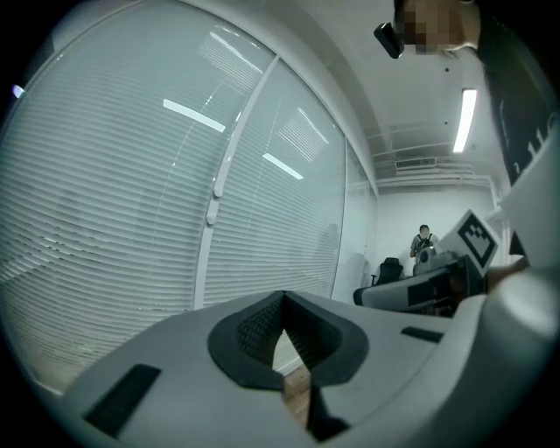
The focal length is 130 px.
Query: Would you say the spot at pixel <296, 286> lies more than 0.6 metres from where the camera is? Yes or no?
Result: Yes.
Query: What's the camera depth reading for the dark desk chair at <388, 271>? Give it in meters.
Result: Estimated at 2.43 metres.
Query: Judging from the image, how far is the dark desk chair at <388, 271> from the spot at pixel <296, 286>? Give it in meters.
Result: Just about 2.93 metres.
